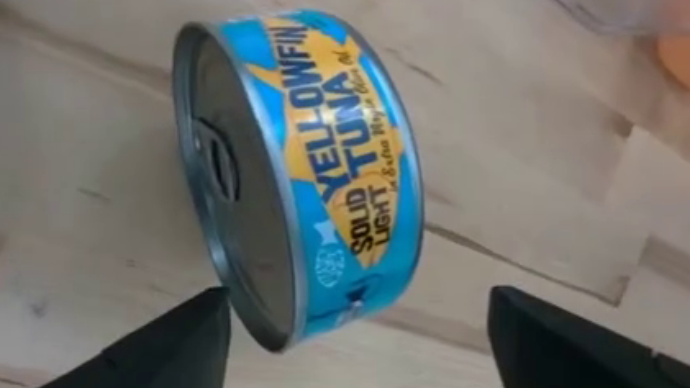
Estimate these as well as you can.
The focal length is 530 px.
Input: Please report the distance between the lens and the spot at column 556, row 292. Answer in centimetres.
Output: 26.6 cm
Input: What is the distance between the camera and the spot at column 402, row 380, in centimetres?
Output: 23.0 cm
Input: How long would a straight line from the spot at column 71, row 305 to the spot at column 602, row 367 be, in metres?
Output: 0.152 m
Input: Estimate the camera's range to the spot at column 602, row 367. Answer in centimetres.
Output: 7.3 cm
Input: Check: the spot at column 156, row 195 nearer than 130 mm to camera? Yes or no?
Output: no
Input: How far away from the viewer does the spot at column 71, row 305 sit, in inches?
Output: 6.4 in
